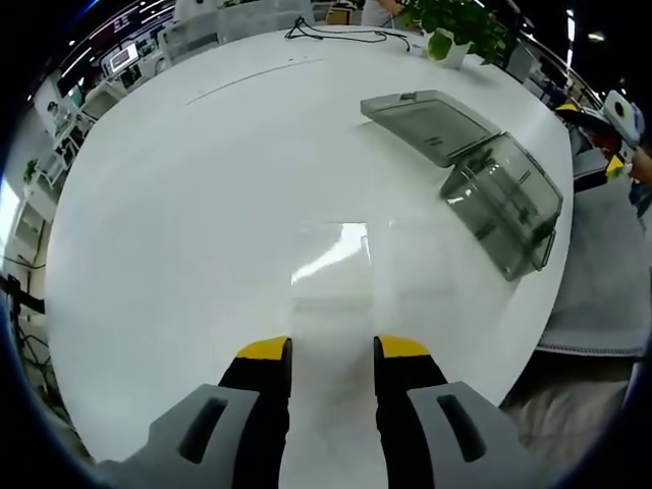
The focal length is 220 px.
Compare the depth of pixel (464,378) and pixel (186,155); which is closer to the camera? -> Pixel (464,378) is nearer the lens.
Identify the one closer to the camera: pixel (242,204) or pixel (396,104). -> Closer: pixel (242,204)
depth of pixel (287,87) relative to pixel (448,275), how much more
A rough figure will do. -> 11 cm.
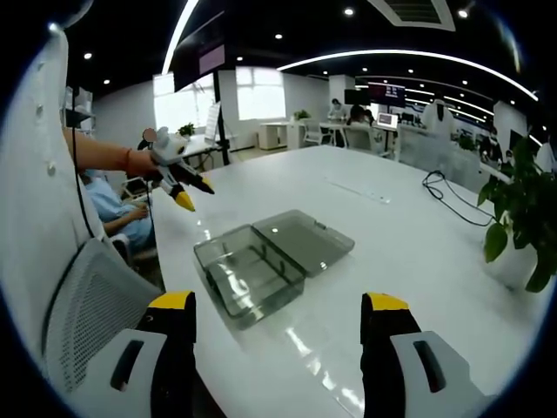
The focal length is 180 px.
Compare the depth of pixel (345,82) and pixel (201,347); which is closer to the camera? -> Pixel (201,347) is nearer the lens.
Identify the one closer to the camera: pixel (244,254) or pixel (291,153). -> Closer: pixel (244,254)
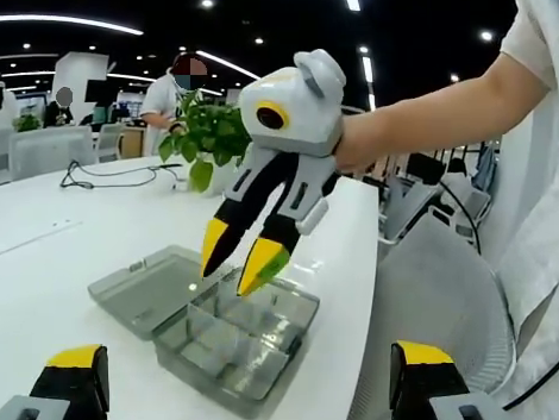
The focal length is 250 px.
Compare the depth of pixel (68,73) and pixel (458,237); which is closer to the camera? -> Pixel (458,237) is nearer the lens.
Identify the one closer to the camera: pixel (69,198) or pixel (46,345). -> Closer: pixel (46,345)
